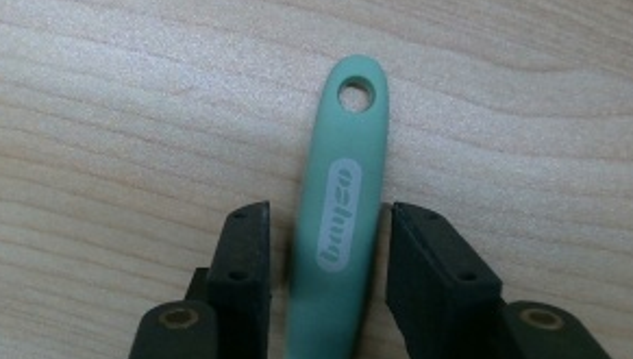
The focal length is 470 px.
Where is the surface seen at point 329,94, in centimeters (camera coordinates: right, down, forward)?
(0.3, -1.9, 10.6)

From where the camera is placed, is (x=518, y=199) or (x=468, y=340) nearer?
(x=468, y=340)

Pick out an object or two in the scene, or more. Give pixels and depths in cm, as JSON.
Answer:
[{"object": "mint-green utensil handle", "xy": [338, 220], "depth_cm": 10.2}]

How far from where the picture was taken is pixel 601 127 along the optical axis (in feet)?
0.367

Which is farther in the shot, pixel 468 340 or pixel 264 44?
pixel 264 44

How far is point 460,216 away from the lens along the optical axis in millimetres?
112

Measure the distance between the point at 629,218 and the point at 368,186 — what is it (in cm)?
6.3

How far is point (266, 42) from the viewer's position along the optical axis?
4.31 inches

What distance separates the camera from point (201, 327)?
6.4 centimetres

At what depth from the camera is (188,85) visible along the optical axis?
0.358ft

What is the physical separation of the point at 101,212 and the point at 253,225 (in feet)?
0.159

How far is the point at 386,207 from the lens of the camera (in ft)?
0.366

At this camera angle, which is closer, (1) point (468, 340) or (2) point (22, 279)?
(1) point (468, 340)

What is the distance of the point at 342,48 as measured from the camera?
0.361ft

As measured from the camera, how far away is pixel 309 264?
0.103 m

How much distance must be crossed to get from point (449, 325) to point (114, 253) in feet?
0.259

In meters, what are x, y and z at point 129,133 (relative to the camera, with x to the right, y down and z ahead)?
(-0.044, -0.011, 0.109)

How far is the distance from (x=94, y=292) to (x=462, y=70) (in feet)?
0.331
